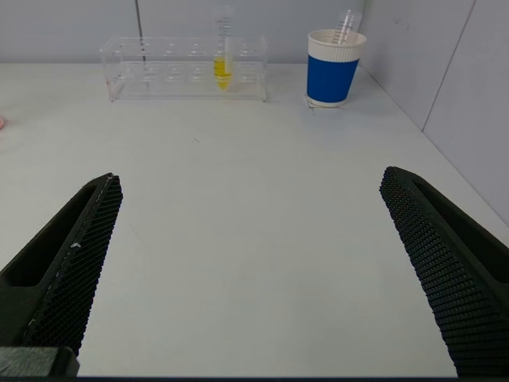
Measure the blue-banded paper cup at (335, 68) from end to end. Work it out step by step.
Actual span ≈ 8.9 cm
Opposite edges: (334, 106), (337, 43)
Span in pixels = √((337 − 334)² + (106 − 43)²) = 63 px
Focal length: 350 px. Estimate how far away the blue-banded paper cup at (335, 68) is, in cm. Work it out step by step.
Distance from the camera = focal length × actual span / span in pixels = 350 × 8.9 / 63 = 49.4 cm
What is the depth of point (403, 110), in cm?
49.4
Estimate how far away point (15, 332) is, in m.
0.07
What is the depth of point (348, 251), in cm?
28.7
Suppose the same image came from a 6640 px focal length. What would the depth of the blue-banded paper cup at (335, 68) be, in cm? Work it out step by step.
Distance from the camera = focal length × actual span / span in pixels = 6640 × 8.9 / 63 = 938.0 cm
